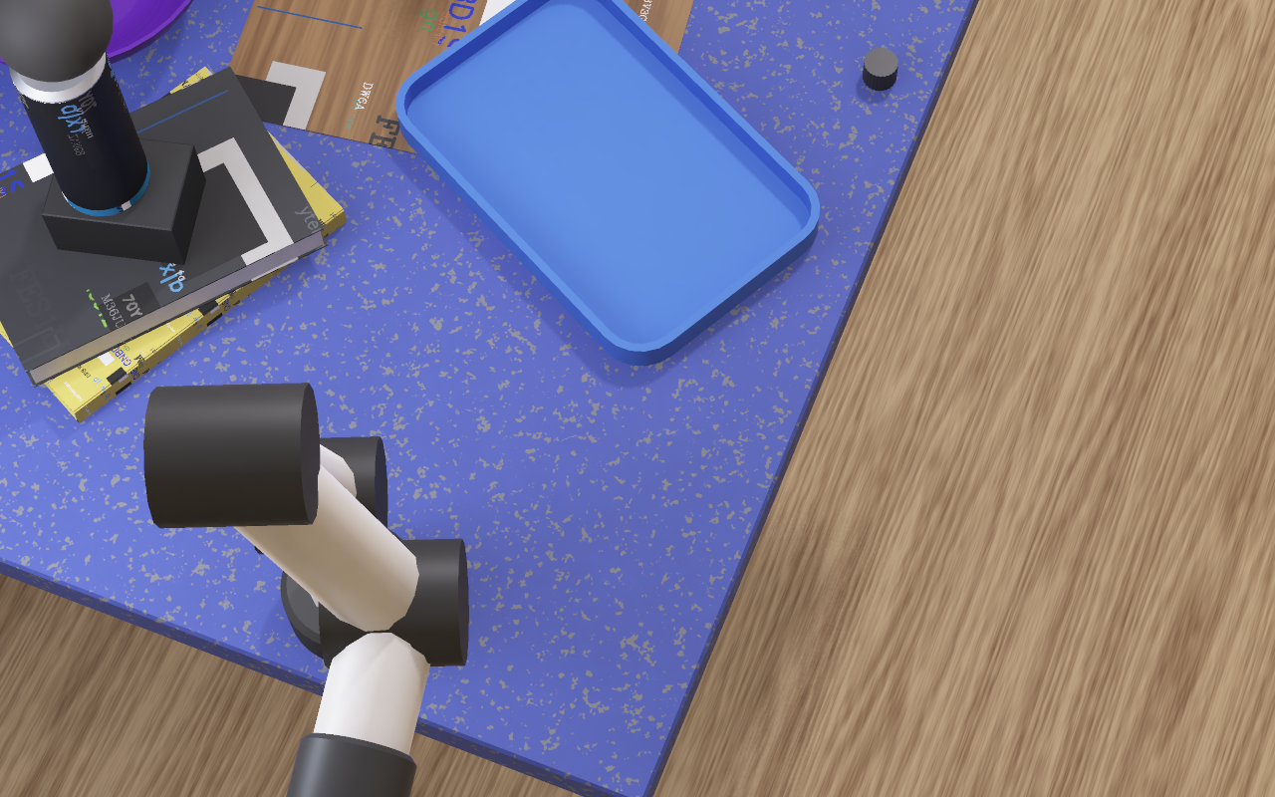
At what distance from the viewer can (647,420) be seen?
1550 mm

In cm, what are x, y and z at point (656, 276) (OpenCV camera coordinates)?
(1.2, -7.5, 158.8)

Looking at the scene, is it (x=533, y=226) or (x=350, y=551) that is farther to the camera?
(x=533, y=226)

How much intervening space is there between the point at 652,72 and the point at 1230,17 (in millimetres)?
1140

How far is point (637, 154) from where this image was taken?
5.332 feet

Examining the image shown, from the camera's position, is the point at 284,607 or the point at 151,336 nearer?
the point at 284,607

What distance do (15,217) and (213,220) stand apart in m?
0.122

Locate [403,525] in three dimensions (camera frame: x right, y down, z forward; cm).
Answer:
(-13.8, 7.5, 152.5)

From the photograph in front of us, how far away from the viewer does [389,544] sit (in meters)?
1.182

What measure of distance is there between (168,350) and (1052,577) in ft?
3.429

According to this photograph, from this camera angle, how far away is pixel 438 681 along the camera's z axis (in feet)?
4.863

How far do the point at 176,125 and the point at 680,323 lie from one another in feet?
1.105

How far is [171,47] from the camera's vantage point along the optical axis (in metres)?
1.673

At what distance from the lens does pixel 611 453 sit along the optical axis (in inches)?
60.68

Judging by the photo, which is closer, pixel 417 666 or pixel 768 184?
pixel 417 666

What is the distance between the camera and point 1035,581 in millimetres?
2355

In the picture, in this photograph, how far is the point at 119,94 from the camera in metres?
1.452
